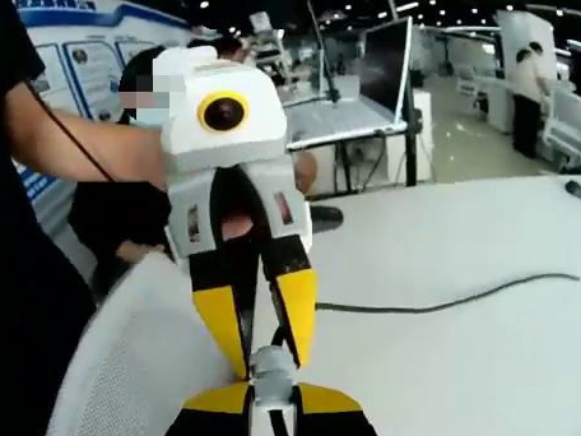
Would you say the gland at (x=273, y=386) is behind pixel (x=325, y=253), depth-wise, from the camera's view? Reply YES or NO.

NO

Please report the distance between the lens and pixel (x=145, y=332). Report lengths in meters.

The depth is 0.254 m.

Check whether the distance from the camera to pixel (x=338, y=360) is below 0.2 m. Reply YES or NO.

NO

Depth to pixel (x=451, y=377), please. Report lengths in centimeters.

23.8 cm from the camera.

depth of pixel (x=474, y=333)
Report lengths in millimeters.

It's roughly 277 mm from the lens.

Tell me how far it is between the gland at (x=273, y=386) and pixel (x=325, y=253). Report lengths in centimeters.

37.2 cm

